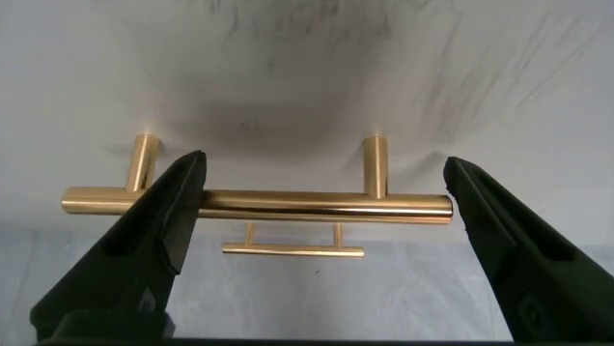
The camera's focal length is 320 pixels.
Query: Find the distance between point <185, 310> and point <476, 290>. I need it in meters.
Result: 0.425m.
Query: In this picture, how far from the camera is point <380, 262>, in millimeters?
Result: 478mm.
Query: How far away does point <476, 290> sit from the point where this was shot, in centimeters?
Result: 46.5cm.
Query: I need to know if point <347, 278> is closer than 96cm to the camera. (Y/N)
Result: Y.
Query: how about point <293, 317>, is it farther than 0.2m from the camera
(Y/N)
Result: Y.
